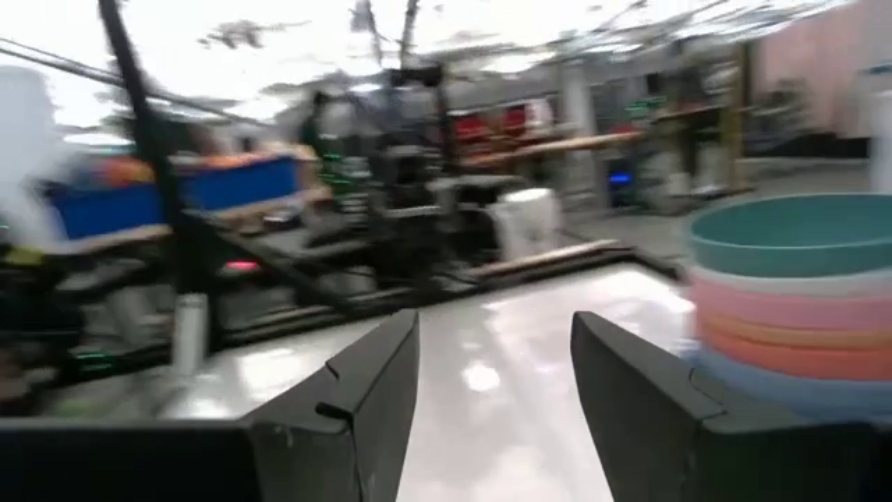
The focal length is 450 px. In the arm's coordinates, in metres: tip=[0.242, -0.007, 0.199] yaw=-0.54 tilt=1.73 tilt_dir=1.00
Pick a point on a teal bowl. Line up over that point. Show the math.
Teal bowl: pixel (810, 236)
Spot straight below the gripper: below the image
Error right in the image ~ 0.263 m
Error up in the image ~ 0.245 m
Image right, in the arm's axes = (cos(yaw), sin(yaw)) = (cos(-0.54), sin(-0.54)) = (0.858, -0.514)
Image up, in the arm's axes = (-sin(yaw), cos(yaw)) = (0.514, 0.858)
Move = error right * image right + error up * image up = 0.263 * (0.858, -0.514) + 0.245 * (0.514, 0.858) = (0.352, 0.075) m
Goal = tip + move = (0.242, -0.007) + (0.352, 0.075) = (0.594, 0.068) m
Length of the move = sqrt(0.352**2 + 0.075**2) = 0.360 m
Lined up before moving (within 0.02 m)? 0.360 >= 0.02, so no
